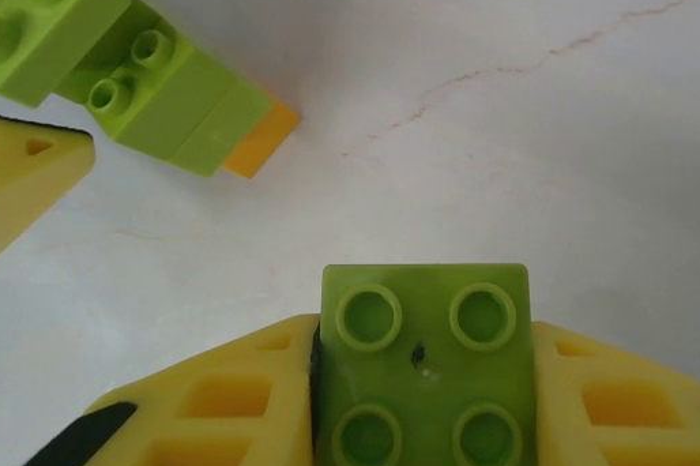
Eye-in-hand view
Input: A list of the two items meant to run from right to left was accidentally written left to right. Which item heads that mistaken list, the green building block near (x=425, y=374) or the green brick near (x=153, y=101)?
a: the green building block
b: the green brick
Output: b
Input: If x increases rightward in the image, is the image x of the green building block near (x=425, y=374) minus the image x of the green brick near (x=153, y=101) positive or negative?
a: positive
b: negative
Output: a
